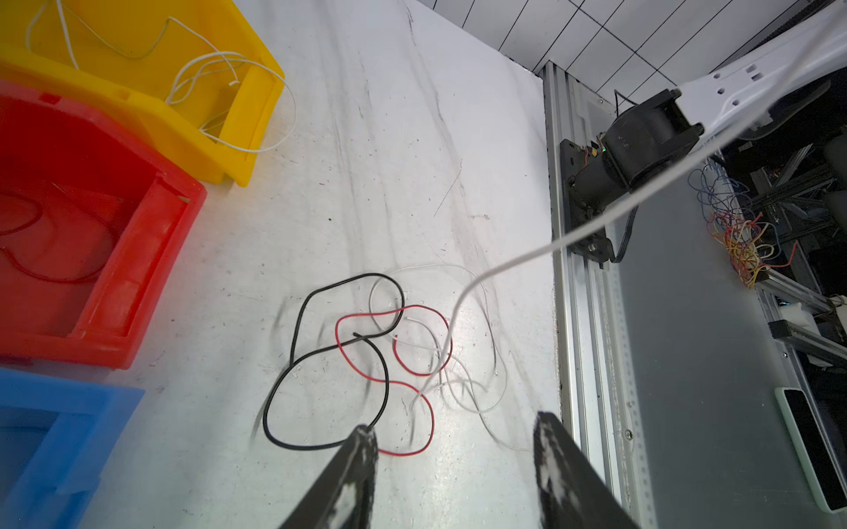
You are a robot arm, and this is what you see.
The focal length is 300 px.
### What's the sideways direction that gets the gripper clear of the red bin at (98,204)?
right

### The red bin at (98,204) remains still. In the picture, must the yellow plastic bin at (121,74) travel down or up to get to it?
down

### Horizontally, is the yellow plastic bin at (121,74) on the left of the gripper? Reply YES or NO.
YES

